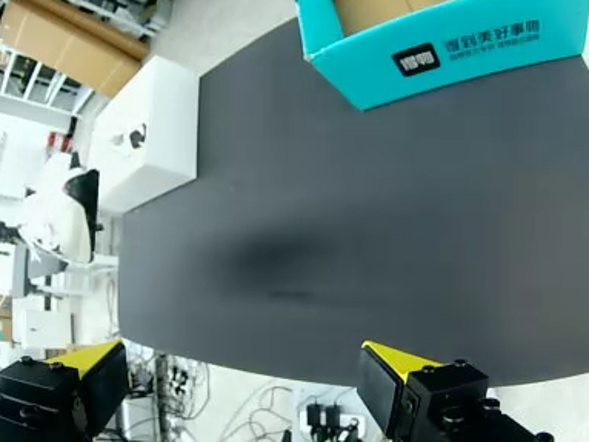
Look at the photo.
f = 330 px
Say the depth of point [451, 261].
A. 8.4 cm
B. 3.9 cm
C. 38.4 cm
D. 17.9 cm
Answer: C.
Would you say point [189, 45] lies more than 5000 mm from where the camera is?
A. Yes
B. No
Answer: B.
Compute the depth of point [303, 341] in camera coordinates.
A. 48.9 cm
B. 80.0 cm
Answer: A.
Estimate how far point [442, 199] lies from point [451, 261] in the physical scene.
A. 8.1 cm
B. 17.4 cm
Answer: A.
